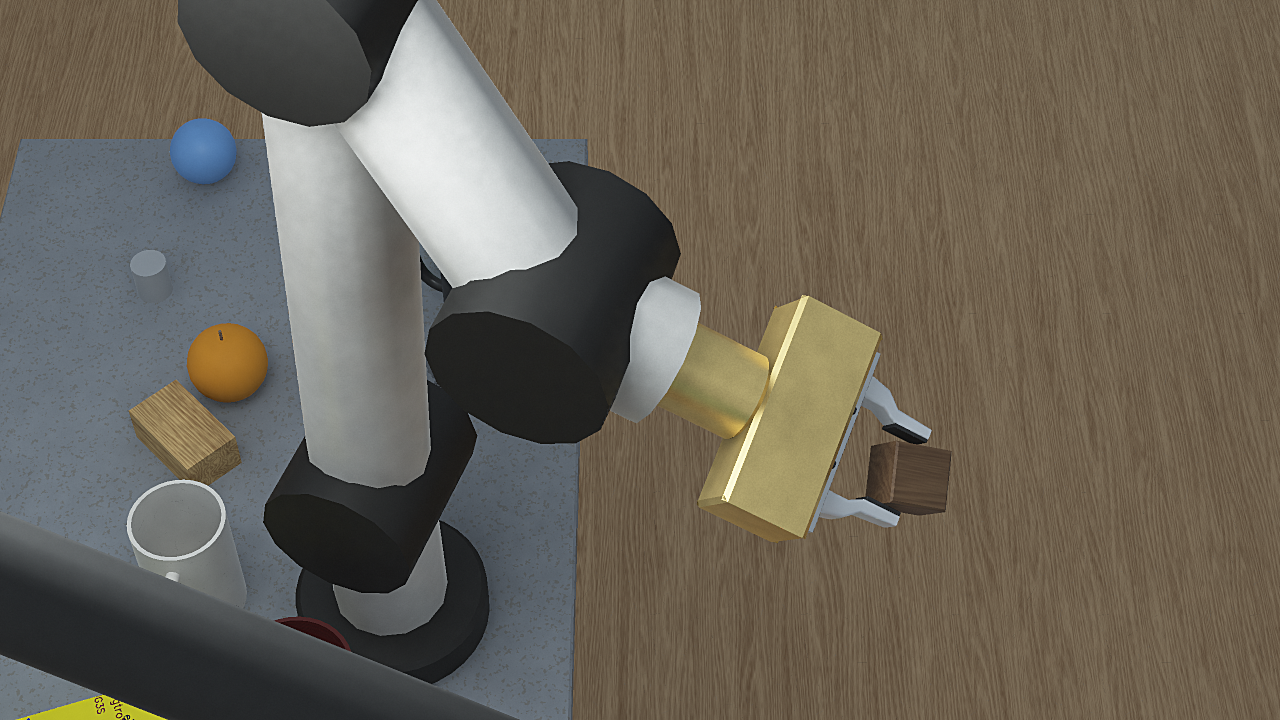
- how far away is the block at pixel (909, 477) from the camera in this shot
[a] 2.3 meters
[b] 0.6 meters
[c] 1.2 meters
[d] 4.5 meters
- [c] 1.2 meters
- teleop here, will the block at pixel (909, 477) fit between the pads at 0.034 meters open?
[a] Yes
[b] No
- [b] No
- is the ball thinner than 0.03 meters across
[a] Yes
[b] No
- [b] No
